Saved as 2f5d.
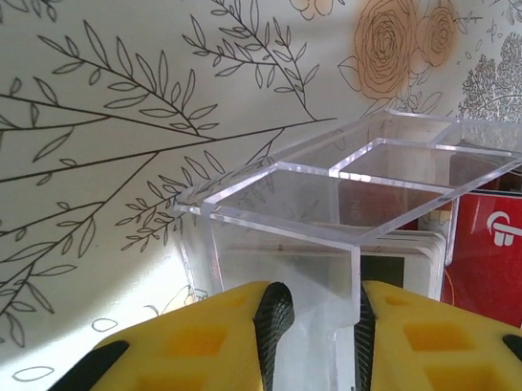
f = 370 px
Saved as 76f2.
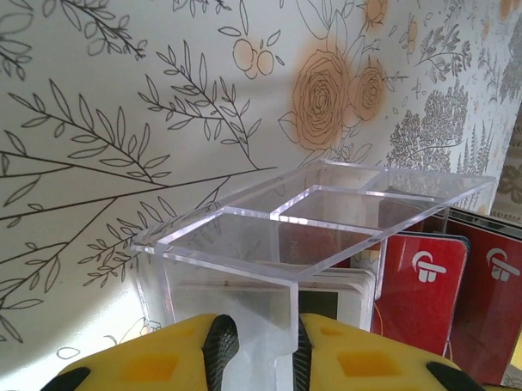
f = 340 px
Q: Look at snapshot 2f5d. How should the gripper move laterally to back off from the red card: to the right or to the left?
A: left
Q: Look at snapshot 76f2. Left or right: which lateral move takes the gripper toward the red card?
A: right
